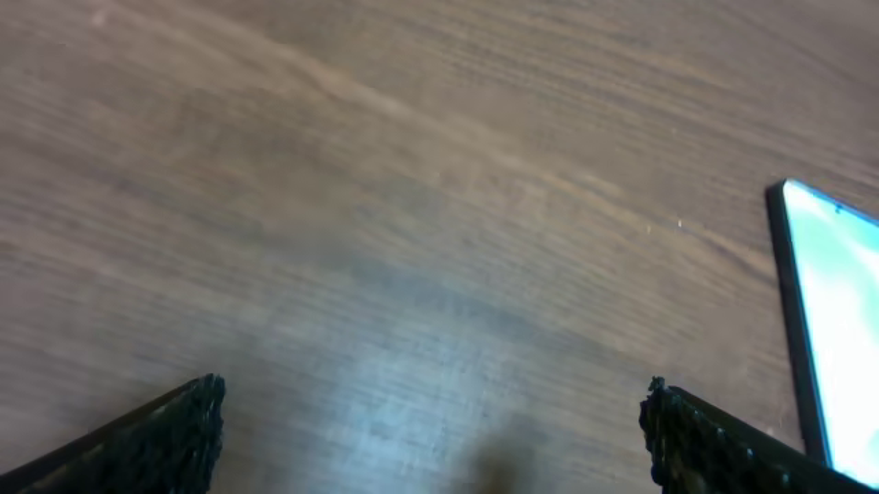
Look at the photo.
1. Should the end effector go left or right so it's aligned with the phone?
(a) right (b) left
(a) right
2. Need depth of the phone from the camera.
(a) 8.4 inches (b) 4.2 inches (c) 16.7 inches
(a) 8.4 inches
